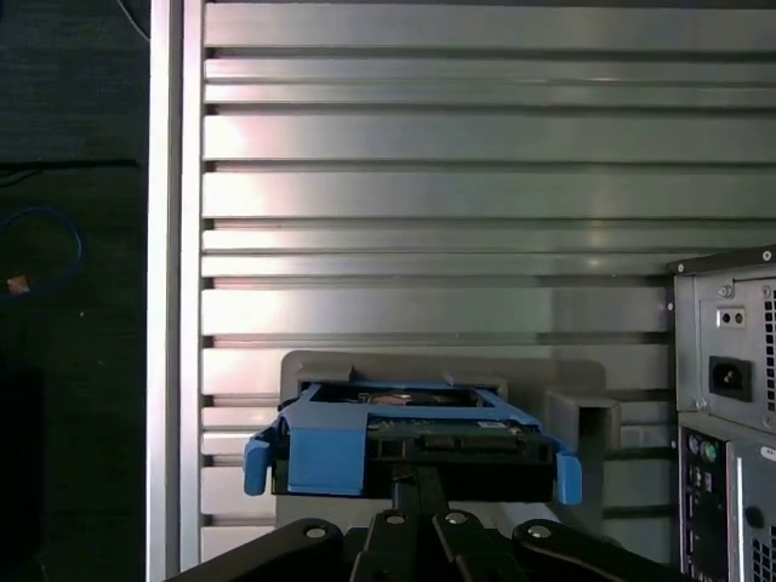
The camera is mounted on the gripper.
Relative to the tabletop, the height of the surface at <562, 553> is 23.2 centimetres.
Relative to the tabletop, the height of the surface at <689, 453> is 2.2 centimetres.
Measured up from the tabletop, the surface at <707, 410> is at 2.1 centimetres.
